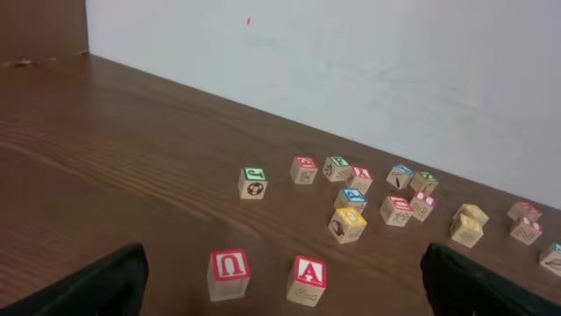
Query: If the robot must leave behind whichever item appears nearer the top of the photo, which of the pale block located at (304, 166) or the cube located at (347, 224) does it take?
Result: the cube
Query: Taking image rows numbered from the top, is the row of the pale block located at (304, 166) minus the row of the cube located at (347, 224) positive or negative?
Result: negative
